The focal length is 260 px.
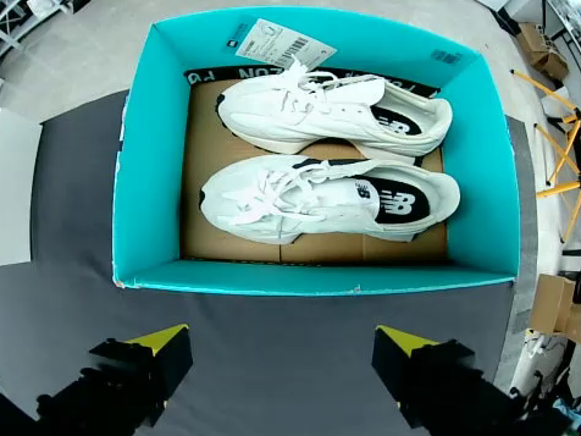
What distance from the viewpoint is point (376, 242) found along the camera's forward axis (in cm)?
33.7

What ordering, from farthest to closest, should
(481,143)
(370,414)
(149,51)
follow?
(370,414) > (481,143) > (149,51)

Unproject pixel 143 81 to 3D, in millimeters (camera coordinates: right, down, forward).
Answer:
(-149, -145, 206)

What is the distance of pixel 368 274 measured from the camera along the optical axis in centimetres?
25.6

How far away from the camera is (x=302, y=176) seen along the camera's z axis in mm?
254

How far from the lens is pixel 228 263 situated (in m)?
0.31

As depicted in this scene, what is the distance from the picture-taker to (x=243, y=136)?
1.037ft

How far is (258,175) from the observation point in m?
0.26

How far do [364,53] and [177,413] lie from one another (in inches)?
24.51

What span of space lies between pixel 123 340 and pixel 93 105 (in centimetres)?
43.3

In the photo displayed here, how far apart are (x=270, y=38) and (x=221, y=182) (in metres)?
0.19

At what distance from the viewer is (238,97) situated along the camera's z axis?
0.943 feet

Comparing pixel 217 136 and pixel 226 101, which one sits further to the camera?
pixel 217 136

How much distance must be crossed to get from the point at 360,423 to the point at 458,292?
11.00 inches

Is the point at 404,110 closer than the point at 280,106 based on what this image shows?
No

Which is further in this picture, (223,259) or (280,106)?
(223,259)

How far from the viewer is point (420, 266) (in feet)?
1.03

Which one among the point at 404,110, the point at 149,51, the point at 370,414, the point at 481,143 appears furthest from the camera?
the point at 370,414

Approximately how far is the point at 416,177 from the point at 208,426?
501 mm

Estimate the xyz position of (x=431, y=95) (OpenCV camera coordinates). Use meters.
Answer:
(0.234, -0.207, 0.346)

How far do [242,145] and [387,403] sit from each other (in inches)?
18.69

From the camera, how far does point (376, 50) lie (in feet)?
0.86

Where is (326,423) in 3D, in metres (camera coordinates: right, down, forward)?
(0.064, 0.339, 0.324)
